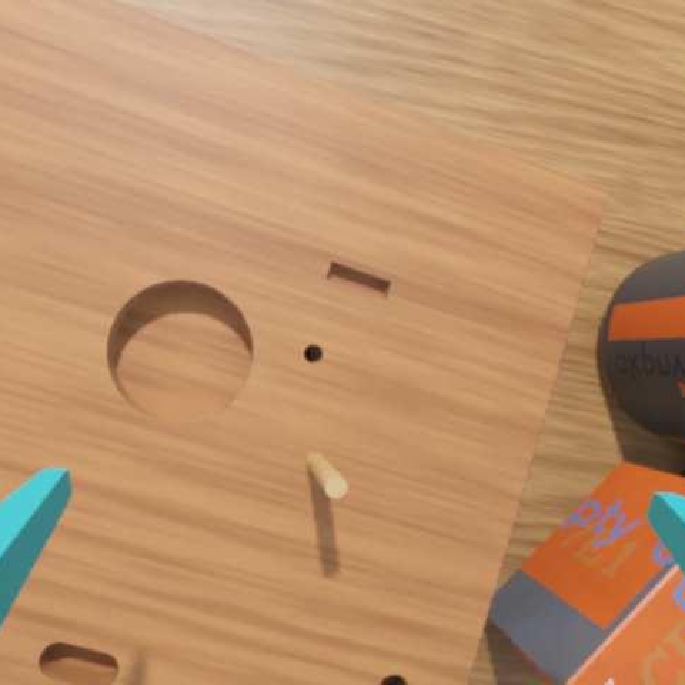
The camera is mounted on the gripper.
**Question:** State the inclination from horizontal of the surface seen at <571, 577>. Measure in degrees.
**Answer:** About 90°.

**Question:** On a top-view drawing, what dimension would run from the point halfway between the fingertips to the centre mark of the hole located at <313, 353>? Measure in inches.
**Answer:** About 1 inch.

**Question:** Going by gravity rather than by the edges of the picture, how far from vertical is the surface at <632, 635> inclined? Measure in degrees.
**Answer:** About 90°.

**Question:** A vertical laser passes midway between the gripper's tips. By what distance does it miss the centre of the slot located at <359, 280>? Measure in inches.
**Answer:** About 2 inches.

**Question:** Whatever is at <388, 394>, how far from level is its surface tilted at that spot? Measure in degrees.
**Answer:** About 0°.

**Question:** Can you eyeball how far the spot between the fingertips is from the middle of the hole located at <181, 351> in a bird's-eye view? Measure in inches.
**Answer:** About 2 inches.

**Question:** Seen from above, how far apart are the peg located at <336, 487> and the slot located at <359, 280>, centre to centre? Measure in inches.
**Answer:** About 2 inches.

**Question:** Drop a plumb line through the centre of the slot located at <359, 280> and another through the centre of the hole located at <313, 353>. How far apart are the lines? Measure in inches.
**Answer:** About 1 inch.

